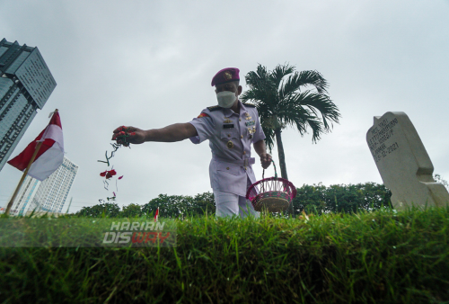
If you measured straight from the white uniform shirt at (229, 145) to the white trousers at (233, 204) with a ruler, what would you get?
A) 0.80 m
B) 0.44 m
B
Let me know the depth of the white uniform shirt at (229, 145).
A) 3.66 m
B) 1.08 m
C) 1.99 m
D) 0.59 m
C
The white trousers at (233, 204) — depth?
A) 1.86 m
B) 1.20 m
C) 0.77 m
A
Find the distance between the man in white uniform at (224, 143) and the camera.
A) 2.00 m
B) 4.05 m
C) 0.49 m
D) 0.99 m
A
Could you figure out which of the spot at pixel (224, 172) and the spot at pixel (42, 252) is farther away?
A) the spot at pixel (224, 172)
B) the spot at pixel (42, 252)
A
depth of the spot at pixel (405, 245)
A) 1.92 m
B) 1.06 m
C) 0.59 m
B
Depth reading at the spot at pixel (233, 75)?
A) 4.04 m
B) 2.14 m
B
